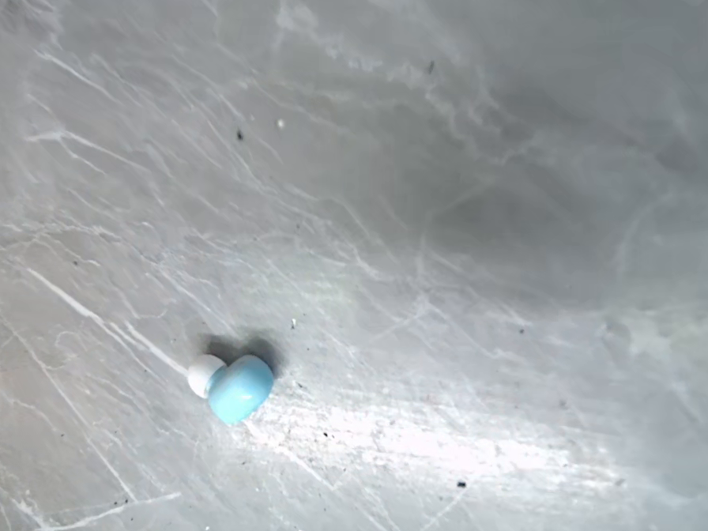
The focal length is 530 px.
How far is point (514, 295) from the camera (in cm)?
13.5
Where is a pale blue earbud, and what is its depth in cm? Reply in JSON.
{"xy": [236, 386], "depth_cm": 15.3}
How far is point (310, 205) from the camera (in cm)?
14.5
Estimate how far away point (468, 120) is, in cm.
12.7
